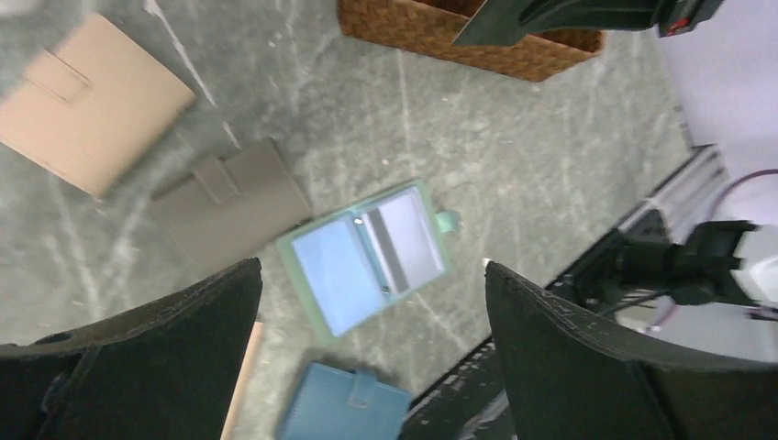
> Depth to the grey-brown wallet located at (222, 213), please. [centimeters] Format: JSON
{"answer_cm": 30.4}
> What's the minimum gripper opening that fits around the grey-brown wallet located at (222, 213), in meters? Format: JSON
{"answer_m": 0.100}
